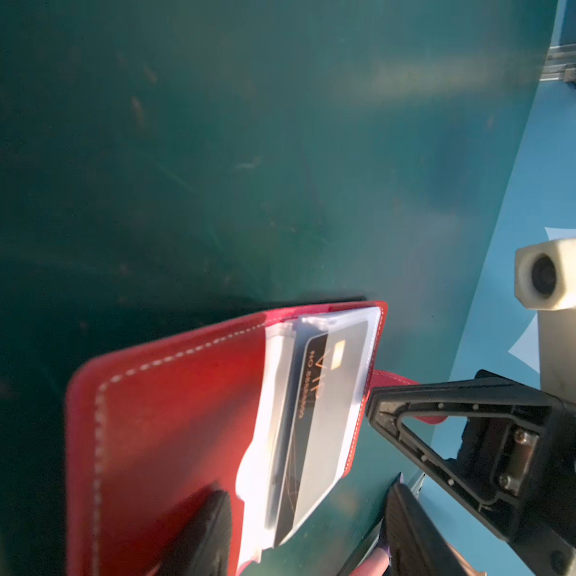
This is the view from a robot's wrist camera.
(1) In the picture from the camera on the wrist, what's the up/down difference between the red card holder at pixel x=160, y=401 and the gripper's direction line, in meters? A rough figure will do. Use a full sentence.
Solution: In the wrist camera image, the vertical offset of the red card holder at pixel x=160, y=401 from the gripper's pointing line is 0.04 metres up.
(2) What is the distance between the camera and the red card holder at pixel x=160, y=401, in meters? A rough figure will do. Use a full sentence.
Solution: Looking through the camera, the red card holder at pixel x=160, y=401 is about 0.07 metres away.
(3) need to line the fingers up with the red card holder at pixel x=160, y=401, which way, left or right? Use a full sentence.
Solution: Horizontally, the red card holder at pixel x=160, y=401 is offset from the gripper to the left.
